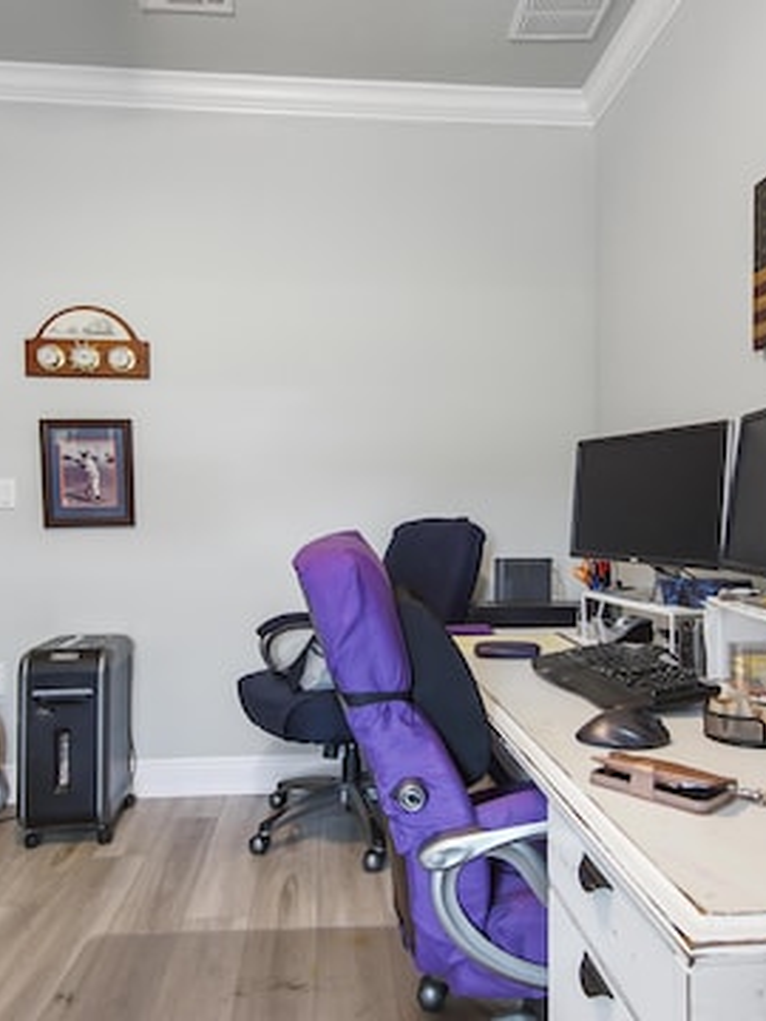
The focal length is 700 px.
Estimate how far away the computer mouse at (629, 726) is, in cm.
102.0
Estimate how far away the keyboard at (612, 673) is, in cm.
132.8
